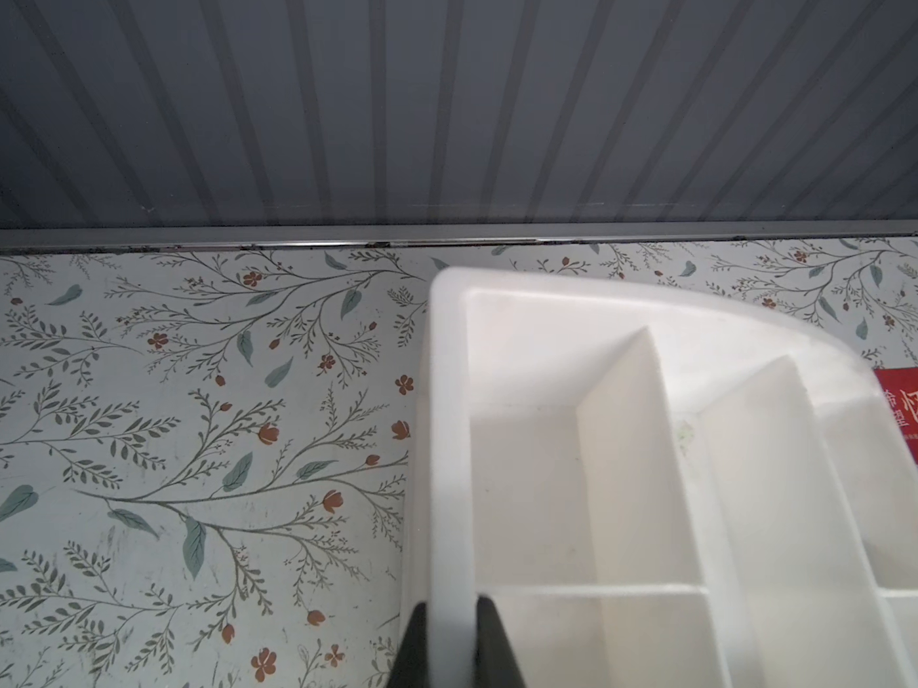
- How far apart are the jaw tips and the white organizer @ 666,483? A rough figure will do.
- 9cm
